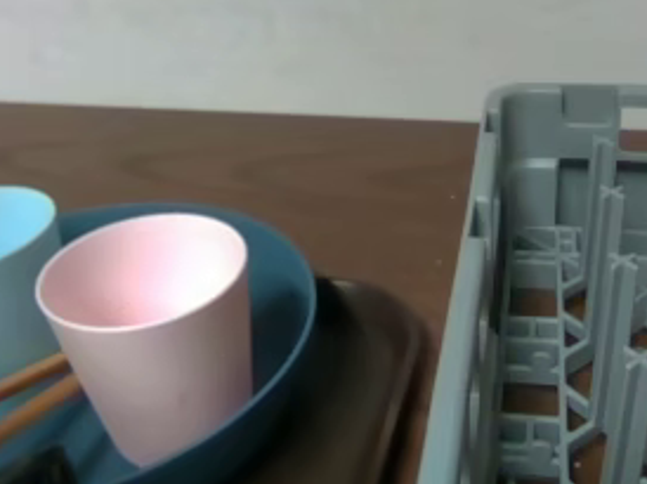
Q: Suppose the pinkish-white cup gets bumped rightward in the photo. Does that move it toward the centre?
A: Yes.
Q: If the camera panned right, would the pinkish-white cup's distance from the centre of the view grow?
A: Yes.
